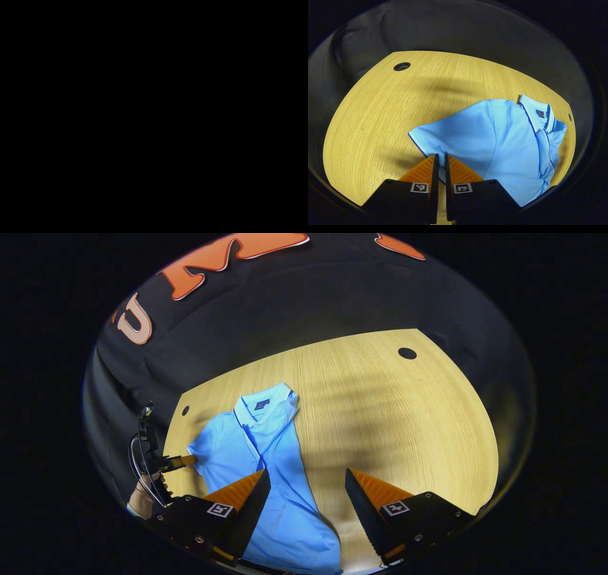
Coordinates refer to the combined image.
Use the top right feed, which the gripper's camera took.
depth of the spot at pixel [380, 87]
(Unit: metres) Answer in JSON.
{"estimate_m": 0.193}
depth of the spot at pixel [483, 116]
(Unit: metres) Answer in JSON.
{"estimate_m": 0.178}
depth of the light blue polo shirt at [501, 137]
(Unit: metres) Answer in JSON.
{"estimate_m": 0.164}
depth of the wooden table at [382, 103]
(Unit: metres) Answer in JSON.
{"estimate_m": 0.171}
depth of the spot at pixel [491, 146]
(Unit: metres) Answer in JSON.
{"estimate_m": 0.153}
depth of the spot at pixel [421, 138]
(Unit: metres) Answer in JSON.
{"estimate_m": 0.139}
